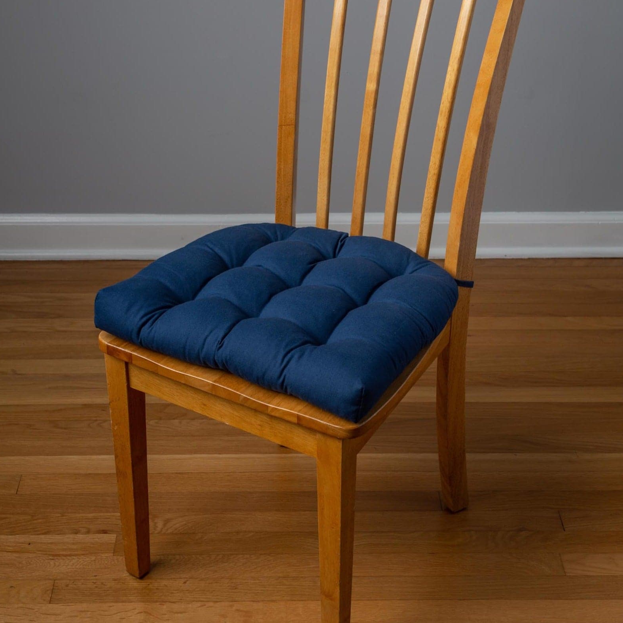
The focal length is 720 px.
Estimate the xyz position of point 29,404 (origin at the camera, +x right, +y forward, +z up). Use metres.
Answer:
(-0.59, 1.50, -0.19)

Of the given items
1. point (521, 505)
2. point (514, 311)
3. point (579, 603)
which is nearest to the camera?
point (579, 603)

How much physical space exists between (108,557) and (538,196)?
1622mm

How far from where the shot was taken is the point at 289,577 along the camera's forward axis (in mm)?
1087

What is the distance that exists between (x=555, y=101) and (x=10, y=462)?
5.56 feet

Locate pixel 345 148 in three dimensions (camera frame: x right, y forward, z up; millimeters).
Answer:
(99, 2081, 472)

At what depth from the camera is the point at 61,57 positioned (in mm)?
1991

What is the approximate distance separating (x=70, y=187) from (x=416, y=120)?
1.04 metres

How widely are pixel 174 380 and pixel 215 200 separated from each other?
52.8 inches

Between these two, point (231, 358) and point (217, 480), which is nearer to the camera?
point (231, 358)

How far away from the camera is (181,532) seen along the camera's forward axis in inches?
46.3

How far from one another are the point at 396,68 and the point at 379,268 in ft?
3.86

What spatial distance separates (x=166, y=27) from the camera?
1958 millimetres

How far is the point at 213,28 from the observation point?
1.96m

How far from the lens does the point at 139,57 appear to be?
6.53 feet

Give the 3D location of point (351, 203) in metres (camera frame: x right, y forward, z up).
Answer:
(0.12, 2.15, 0.32)

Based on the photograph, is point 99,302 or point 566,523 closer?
point 99,302

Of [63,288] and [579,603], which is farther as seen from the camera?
[63,288]

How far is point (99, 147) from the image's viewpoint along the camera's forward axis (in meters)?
2.09

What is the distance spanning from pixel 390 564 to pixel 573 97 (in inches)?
59.5

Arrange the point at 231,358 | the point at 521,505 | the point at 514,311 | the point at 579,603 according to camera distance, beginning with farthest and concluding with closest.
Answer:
the point at 514,311, the point at 521,505, the point at 579,603, the point at 231,358

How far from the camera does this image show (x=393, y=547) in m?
1.14

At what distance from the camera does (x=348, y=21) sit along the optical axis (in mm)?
1926
